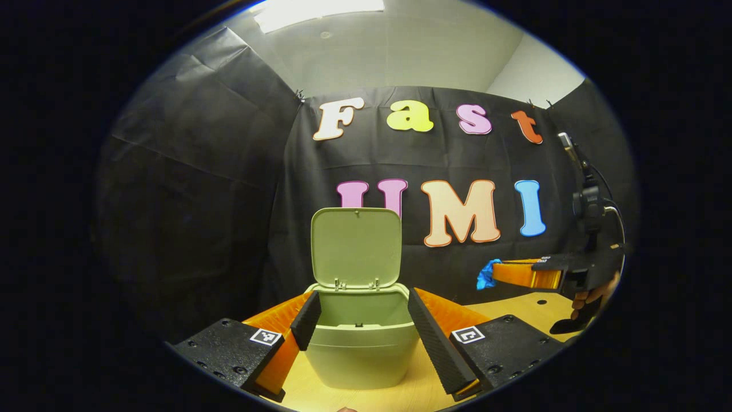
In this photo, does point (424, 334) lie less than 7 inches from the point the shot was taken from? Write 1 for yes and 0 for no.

1

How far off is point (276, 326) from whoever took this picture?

3.0 inches

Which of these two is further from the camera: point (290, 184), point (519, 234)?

point (290, 184)

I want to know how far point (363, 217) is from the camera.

14.8 inches

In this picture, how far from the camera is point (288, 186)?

34.8 inches

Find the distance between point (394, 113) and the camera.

31.7 inches

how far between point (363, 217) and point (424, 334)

11.8 inches

